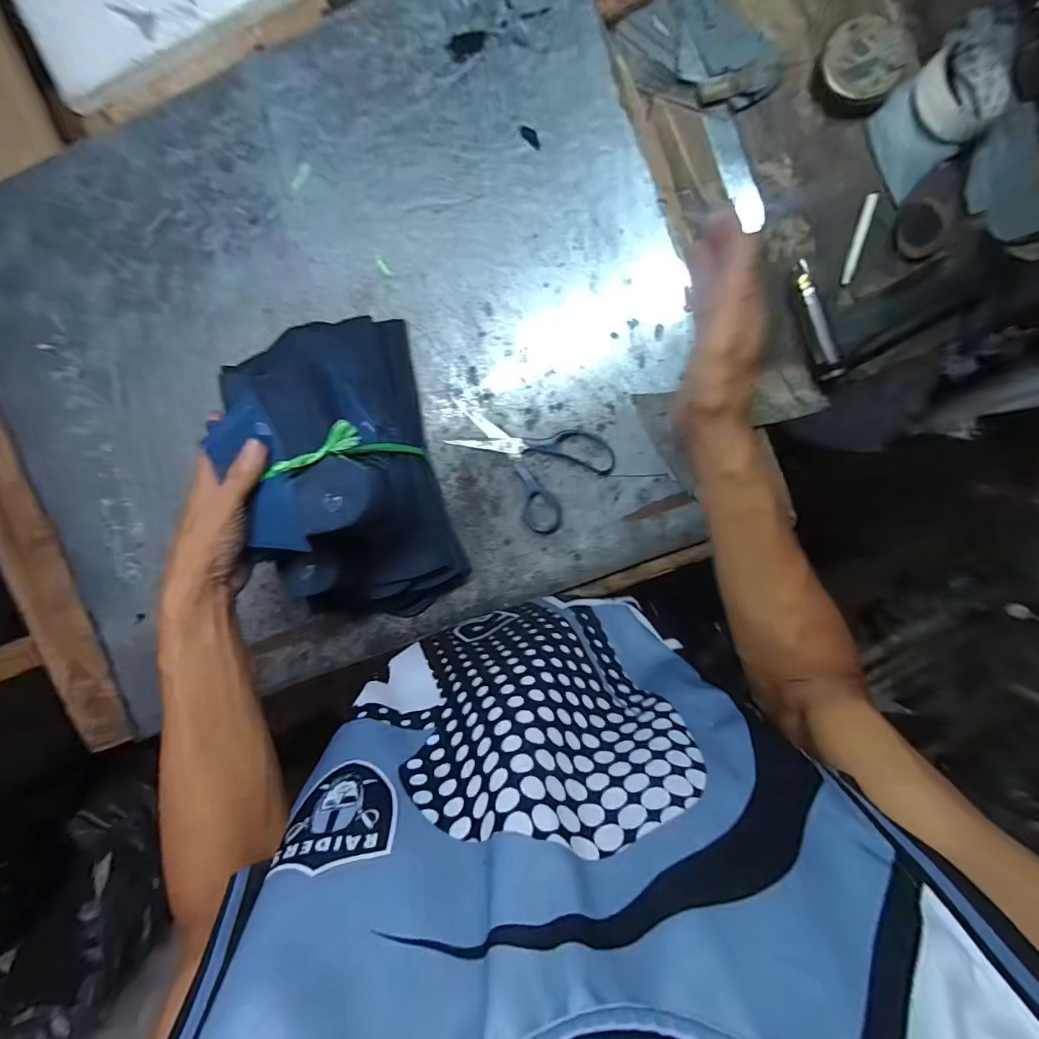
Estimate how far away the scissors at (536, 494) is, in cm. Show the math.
Edge pixels: (457, 403), (559, 500)
True size across the line of sight ≈ 14.8 cm
Apparent size = √((559 - 457)² + (500 - 403)²) = 141 px
Focal length ≈ 470 px
Depth = focal length × true size / apparent size = 470 × 14.8 / 141 = 49.3 cm
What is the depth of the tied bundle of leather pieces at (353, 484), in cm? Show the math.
Edge pixels: (289, 327), (365, 615)
True size across the line of sight ≈ 27.4 cm
Apparent size = √((365 - 289)² + (615 - 327)²) = 298 px
Depth = focal length × true size / apparent size = 470 × 27.4 / 298 = 43.2 cm
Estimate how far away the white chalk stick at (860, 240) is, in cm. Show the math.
Edge pixels: (874, 192), (843, 287)
True size across the line of sight ≈ 10.2 cm
Apparent size = √((874 - 843)² + (287 - 192)²) = 100 px
Depth = focal length × true size / apparent size = 470 × 10.2 / 100 = 47.9 cm
